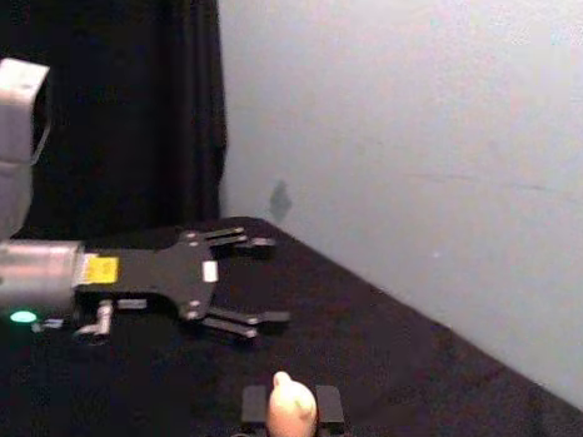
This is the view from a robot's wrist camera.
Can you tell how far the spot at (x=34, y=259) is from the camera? roughly 0.322m
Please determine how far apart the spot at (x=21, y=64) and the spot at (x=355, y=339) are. roughly 0.402m
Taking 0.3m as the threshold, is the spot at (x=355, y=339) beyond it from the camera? yes
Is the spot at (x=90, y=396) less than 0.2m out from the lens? no
